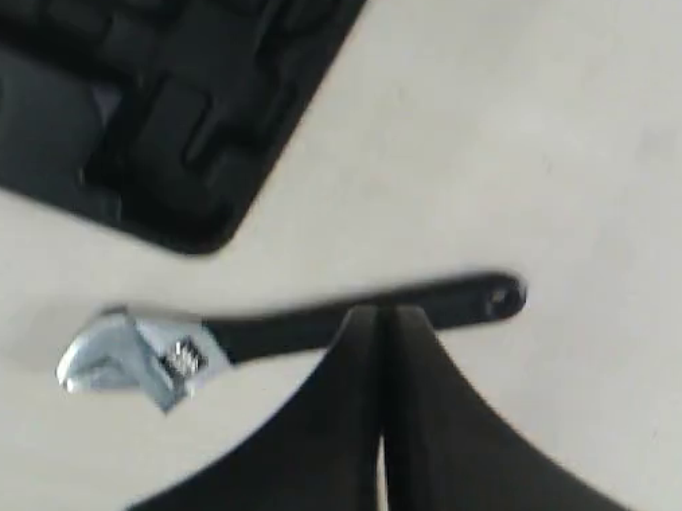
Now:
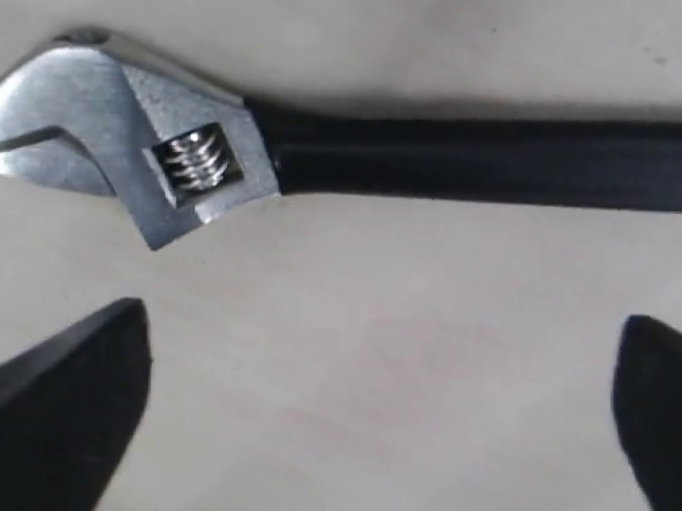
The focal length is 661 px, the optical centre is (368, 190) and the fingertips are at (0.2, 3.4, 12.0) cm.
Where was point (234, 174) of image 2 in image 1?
[202, 362]
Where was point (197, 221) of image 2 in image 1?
[186, 392]
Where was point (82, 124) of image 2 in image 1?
[118, 353]
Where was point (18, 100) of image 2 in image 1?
[83, 347]
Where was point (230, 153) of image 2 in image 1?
[198, 352]
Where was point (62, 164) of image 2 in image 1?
[110, 376]
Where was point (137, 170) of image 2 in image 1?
[150, 372]
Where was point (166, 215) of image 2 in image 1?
[168, 394]
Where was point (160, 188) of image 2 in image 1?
[163, 380]
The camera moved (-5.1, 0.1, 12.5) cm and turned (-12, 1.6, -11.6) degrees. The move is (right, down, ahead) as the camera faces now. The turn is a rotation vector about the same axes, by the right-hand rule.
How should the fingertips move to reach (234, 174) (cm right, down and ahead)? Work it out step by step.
Same point in image 1: (202, 362)
Lens distortion: small
Corrected for the turn = (202, 362) rotated by (12, -1.6, 11.6) degrees = (170, 184)
Shift in x = 170 − 234 = -64 px
Pixels from centre = 170 − 368 = -198 px
Depth = (focal length × move right − pixels from centre × move ahead) / shift = (661 × (-5.1) − (-198) × 12.5) / (-64) = (-3371.1 − (-2475)) / (-64) = -896.1 / (-64) = 14.0 cm
Right of the camera = (x − centre x) × depth / focal length = (234 − 368) × 14.0 / 661 = -2.8 cm
Down from the camera = (y − centre y) × depth / focal length = (174 − 190) × 14.0 / 661 = -0.3 cm
From the fingertips = (right, down, depth) − fingertips = (-2.8, -0.3, 14.0) − (0.2, 3.4, 12.0) = (-3.0, -3.7, 2.0) cm
If I closed now, would that point be between the fingertips? no
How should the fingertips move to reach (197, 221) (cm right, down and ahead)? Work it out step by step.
Same point in image 1: (186, 392)
Lens distortion: too large to triangulate
Estimated depth ≈ 15.0 cm
Right of the camera = (x − centre x) × depth / focal length = (197 − 368) × 15.0 / 661 = -3.9 cm
Down from the camera = (y − centre y) × depth / focal length = (221 − 190) × 15.0 / 661 = 0.7 cm
From the fingertips = (right, down, depth) − fingertips = (-3.9, 0.7, 15.0) − (0.2, 3.4, 12.0) = (-4.1, -2.7, 3.0) cm
If I closed now, would that point be between the fingertips? no
